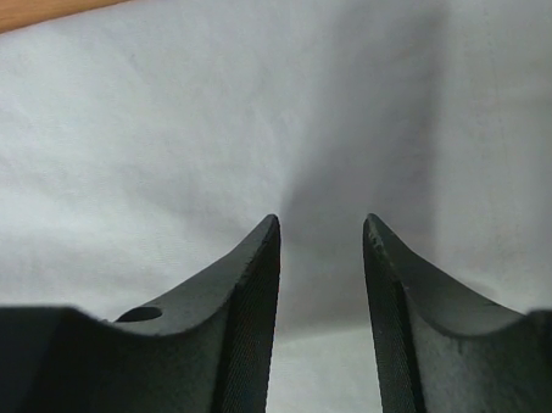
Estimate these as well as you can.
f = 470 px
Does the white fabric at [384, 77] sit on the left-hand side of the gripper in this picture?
No
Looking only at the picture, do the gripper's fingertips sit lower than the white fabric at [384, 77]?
Yes.
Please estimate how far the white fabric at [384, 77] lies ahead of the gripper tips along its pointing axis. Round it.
Approx. 3 centimetres.
